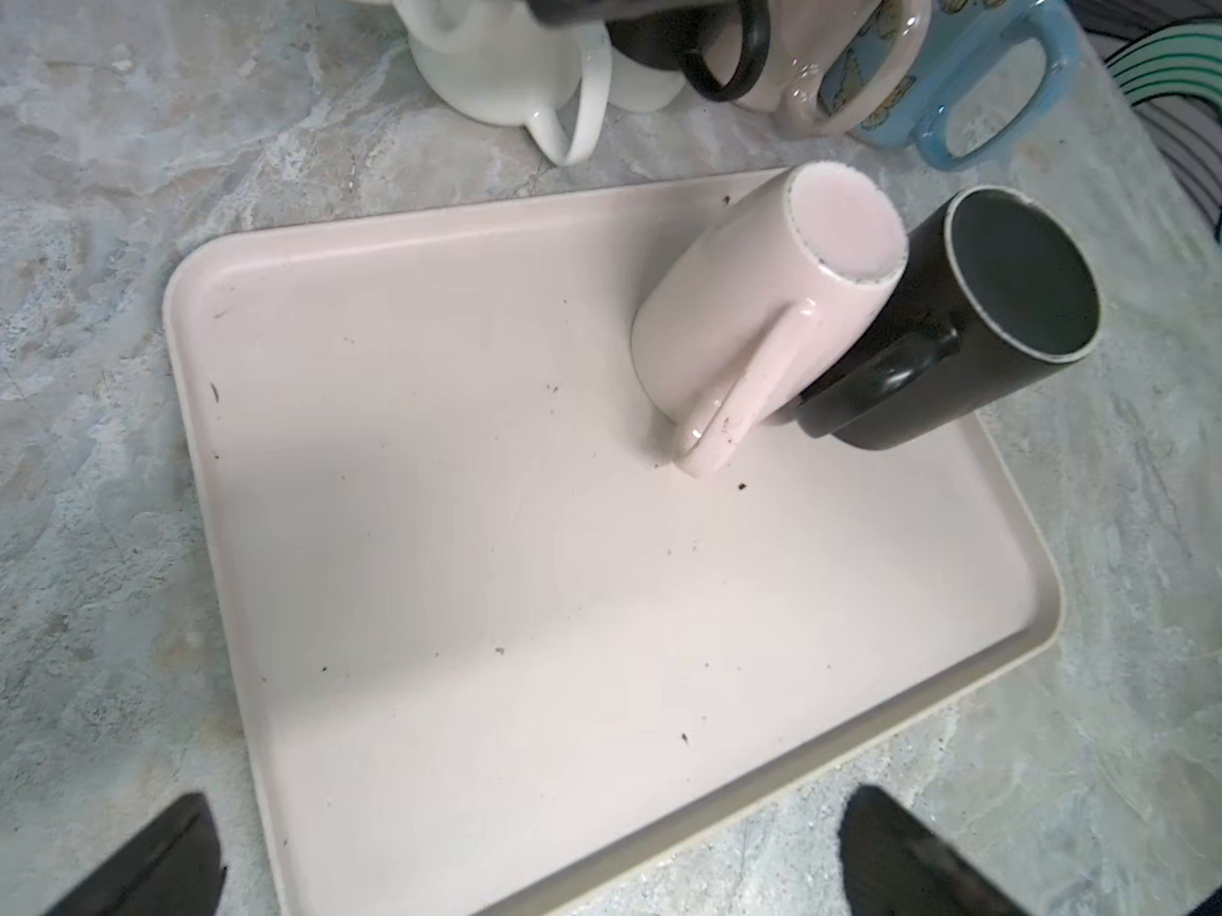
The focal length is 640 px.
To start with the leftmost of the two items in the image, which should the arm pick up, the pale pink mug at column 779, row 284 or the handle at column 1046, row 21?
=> the pale pink mug
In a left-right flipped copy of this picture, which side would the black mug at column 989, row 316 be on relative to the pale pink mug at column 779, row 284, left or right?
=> left
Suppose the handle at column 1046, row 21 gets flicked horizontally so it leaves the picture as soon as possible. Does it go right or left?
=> right
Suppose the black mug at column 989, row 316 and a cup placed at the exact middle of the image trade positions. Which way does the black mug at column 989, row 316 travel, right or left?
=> left
